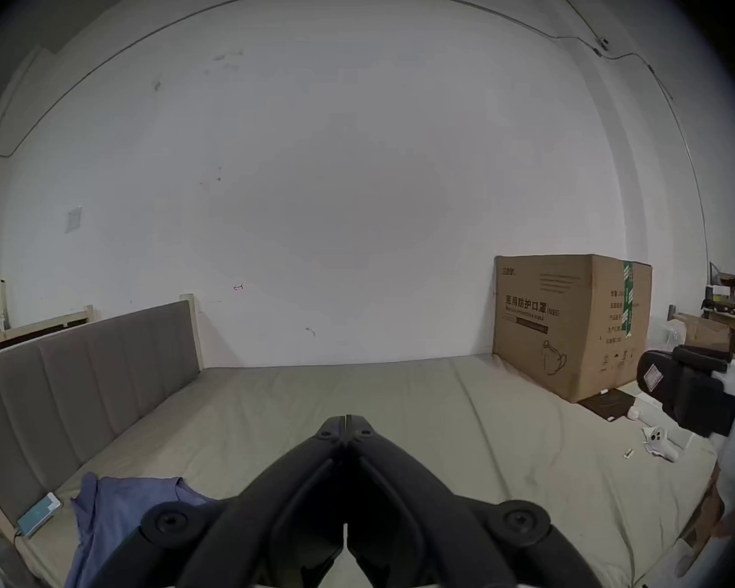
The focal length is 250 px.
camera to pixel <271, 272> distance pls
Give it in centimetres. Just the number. 108.9
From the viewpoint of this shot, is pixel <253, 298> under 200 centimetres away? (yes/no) yes
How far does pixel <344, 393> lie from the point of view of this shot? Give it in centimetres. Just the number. 84.4
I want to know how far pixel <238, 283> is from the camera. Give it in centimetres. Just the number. 107.5
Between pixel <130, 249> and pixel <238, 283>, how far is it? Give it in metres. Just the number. 0.731
